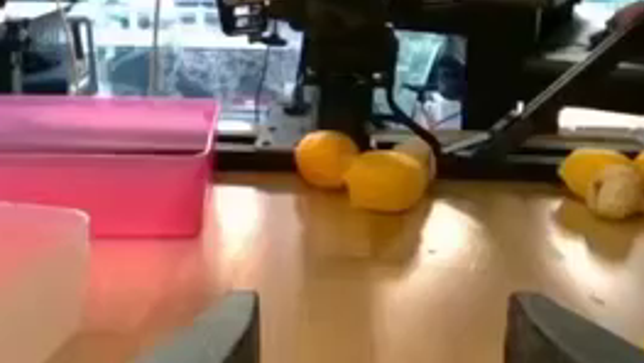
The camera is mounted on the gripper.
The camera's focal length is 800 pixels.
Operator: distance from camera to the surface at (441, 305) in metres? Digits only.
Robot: 0.516
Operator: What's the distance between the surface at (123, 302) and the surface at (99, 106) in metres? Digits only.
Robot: 0.303
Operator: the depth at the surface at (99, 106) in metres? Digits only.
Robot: 0.755
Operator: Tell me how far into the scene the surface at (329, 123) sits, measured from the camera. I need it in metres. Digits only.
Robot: 0.750
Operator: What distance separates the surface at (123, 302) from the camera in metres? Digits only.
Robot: 0.505
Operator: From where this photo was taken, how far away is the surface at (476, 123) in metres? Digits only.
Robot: 1.041
